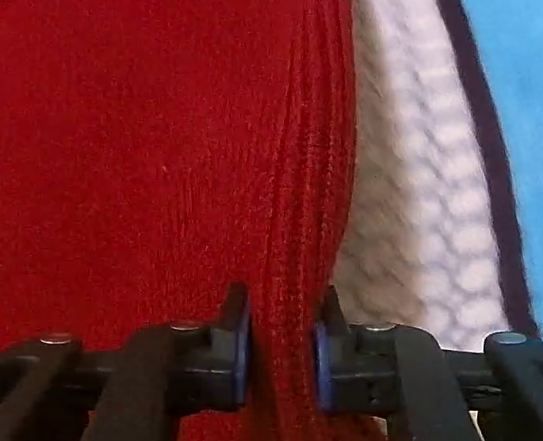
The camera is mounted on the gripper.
Which is closer to the camera if you compare the surface at (20, 263) and the surface at (523, 77)?
=> The surface at (523, 77)
I want to know how far the surface at (18, 30) is from the camera. Report lengths in m.
=> 0.333 m
depth from camera for the surface at (434, 185)
Report lengths in m.
=> 0.219 m
Find the distance between the surface at (413, 249) and the camera. Report lengths in m.
=> 0.216 m
From the camera, how far is the surface at (113, 26)? Report lengths in m.
=> 0.286 m
What's the distance from my viewpoint to the surface at (495, 13)? Report lengths in m.
=> 0.227 m
